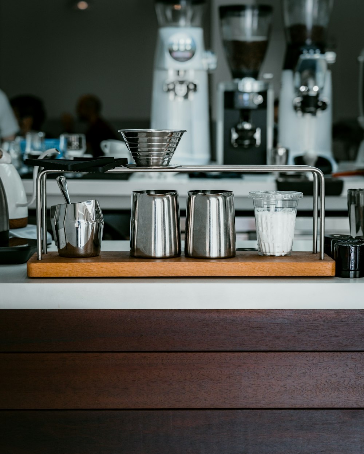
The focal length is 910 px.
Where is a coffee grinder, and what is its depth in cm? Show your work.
Pixel: (245, 87)
Edges: (243, 163), (246, 5)
Size in pixels = √((246 − 243)² + (163 − 5)²) = 158 px
Physical size ≈ 52.8 cm
Depth = focal length × physical size ÷ size in pixels = 910 × 52.8 ÷ 158 = 304.1 cm
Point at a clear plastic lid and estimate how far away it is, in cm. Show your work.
Pixel: (276, 194)
Edges: (249, 194), (303, 195)
Size in pixels = √((303 − 249)² + (195 − 194)²) = 54 px
Physical size ≈ 9.5 cm
Depth = focal length × physical size ÷ size in pixels = 910 × 9.5 ÷ 54 = 160.1 cm
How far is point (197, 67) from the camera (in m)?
3.079
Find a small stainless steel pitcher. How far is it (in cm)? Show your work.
Pixel: (154, 225)
Edges: (154, 191), (155, 257)
Size in pixels = √((155 − 154)² + (257 − 191)²) = 66 px
Physical size ≈ 11.7 cm
Depth = focal length × physical size ÷ size in pixels = 910 × 11.7 ÷ 66 = 161.3 cm
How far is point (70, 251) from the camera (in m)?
1.612
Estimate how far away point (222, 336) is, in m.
1.547
